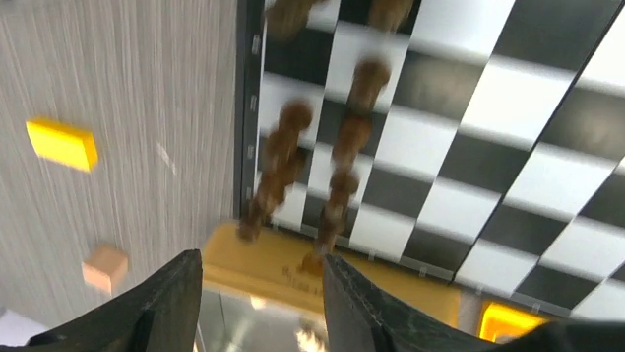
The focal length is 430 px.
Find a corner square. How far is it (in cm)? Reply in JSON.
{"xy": [558, 18], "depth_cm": 15.2}
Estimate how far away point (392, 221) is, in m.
0.241
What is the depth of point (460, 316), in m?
0.278
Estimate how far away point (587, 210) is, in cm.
19.4
